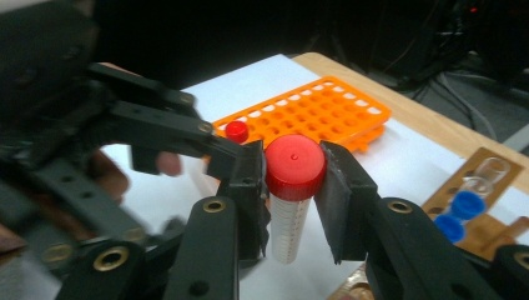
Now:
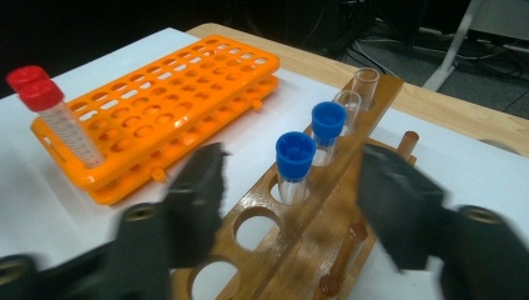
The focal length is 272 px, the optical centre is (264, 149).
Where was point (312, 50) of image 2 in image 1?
[393, 77]
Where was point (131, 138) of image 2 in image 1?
hidden
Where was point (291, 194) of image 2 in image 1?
hidden
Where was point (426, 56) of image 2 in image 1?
[524, 101]
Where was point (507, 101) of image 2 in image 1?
out of view
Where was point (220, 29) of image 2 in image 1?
[323, 60]
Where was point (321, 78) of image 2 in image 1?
[419, 127]
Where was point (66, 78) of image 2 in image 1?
[198, 89]
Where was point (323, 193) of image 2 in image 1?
hidden
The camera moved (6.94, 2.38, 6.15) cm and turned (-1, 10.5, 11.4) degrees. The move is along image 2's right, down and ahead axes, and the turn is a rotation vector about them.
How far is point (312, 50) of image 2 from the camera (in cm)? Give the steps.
In image 1: (393, 77)
Lens distortion: small
Without the rotation = (393, 77) rotated by (1, -10.5, -11.4) degrees = (321, 58)
Shift in x = 321 - 312 = 9 px, too small to triangulate
Depth by eye ~ 158.6 cm
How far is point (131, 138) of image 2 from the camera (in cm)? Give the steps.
In image 1: hidden, so can't triangulate
Depth by eye ~ 23.5 cm
